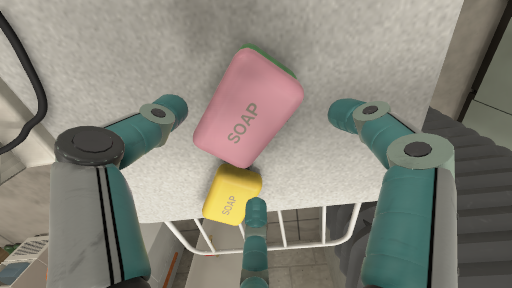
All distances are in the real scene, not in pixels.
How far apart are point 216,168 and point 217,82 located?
0.098 metres

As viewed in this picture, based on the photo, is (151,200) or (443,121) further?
(443,121)

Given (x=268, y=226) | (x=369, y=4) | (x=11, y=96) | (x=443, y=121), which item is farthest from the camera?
(x=268, y=226)

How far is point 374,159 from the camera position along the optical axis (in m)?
0.210

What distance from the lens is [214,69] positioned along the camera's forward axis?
16.2 cm

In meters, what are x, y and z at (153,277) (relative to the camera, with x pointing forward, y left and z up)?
(1.428, 0.752, -0.980)

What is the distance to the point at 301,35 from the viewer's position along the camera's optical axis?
147 mm

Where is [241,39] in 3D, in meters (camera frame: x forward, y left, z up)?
(0.149, 0.011, 0.080)

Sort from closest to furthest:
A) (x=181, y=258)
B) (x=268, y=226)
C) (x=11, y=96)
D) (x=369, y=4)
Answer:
(x=369, y=4) < (x=11, y=96) < (x=268, y=226) < (x=181, y=258)

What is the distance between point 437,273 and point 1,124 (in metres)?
0.372

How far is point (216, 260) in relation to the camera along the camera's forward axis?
1.204 m

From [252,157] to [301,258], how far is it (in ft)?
6.249

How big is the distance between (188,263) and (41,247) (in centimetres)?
128.2

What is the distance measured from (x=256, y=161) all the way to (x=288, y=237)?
1866mm

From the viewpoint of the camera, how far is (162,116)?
0.308ft

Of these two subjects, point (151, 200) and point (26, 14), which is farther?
point (151, 200)

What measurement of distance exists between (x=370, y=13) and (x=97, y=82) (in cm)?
22.5

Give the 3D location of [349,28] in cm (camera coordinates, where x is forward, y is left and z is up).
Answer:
(14.4, -6.9, 8.5)

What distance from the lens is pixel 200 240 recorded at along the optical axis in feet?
4.631

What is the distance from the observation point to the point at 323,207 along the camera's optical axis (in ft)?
0.936

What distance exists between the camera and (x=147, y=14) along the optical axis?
0.141 metres

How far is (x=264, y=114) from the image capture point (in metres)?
0.127

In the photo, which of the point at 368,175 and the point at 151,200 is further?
the point at 151,200
